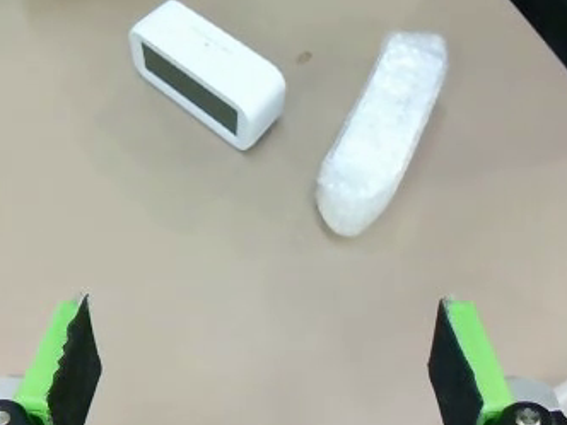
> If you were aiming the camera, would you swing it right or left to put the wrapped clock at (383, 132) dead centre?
Right.
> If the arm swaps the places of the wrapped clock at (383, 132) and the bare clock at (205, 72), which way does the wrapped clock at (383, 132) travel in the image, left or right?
Left.
